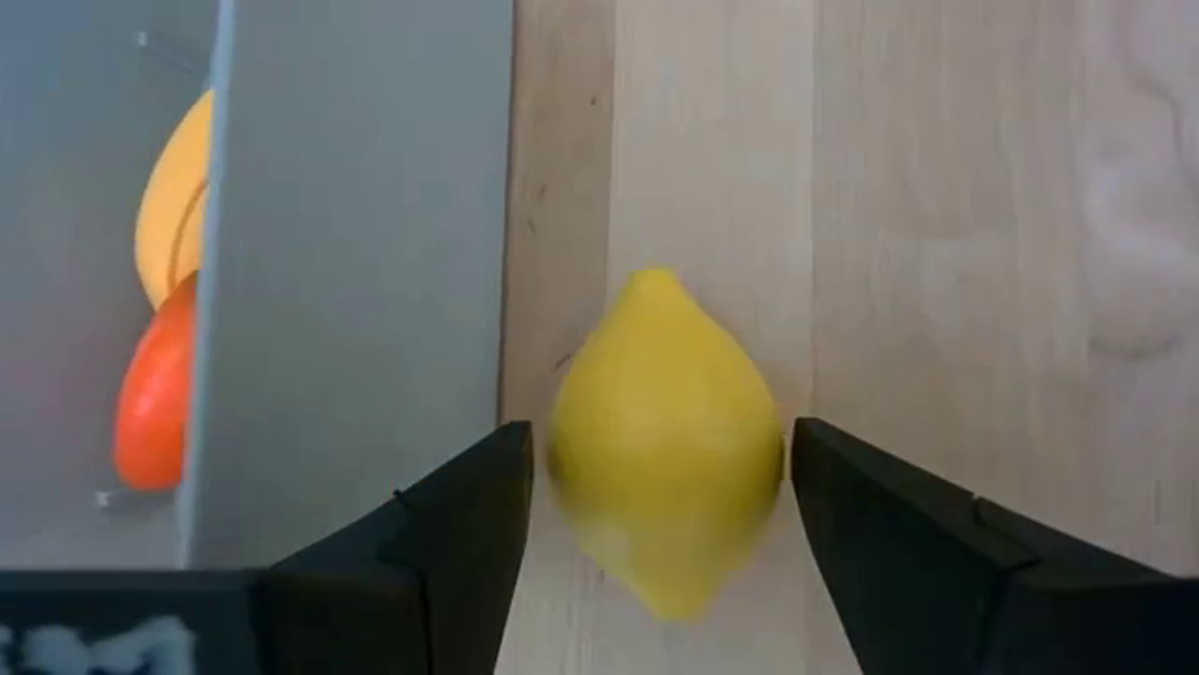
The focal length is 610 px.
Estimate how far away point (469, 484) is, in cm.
7.5
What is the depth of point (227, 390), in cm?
7.8
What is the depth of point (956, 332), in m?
0.114
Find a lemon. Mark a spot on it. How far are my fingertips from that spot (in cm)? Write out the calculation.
Where the fingertips would meet: pixel (662, 445), depth: about 10.9 cm
Lemon: pixel (666, 441), depth: about 9.6 cm
Forward = object depth - fingertip depth = 9.6 - 10.9 = -1.3 cm
Right of the fingertips: about -0.1 cm
Down from the fingertips: about -0.3 cm
Straight-line distance = sqrt(forward^2 + right^2 + down^2) = sqrt((-1.3)^2 + (-0.1)^2 + (-0.3)^2) = 1.3 cm
